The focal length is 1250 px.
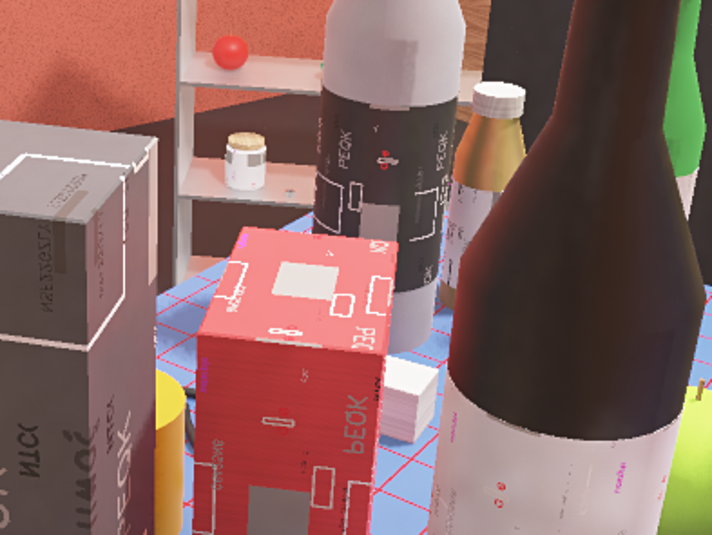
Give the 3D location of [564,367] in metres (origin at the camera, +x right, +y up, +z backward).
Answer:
(0.060, -0.029, -0.366)

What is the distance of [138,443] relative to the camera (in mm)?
427

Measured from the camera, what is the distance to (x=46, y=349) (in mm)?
355

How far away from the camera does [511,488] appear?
388 millimetres

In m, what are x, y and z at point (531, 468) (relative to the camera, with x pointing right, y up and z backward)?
(0.053, -0.061, -0.382)

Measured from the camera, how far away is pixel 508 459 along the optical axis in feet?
1.26

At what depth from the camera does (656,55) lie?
1.151 ft

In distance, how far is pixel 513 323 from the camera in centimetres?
36.8

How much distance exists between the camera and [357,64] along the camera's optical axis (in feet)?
2.15

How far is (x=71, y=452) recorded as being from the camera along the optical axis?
369mm

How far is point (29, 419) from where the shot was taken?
0.37 meters
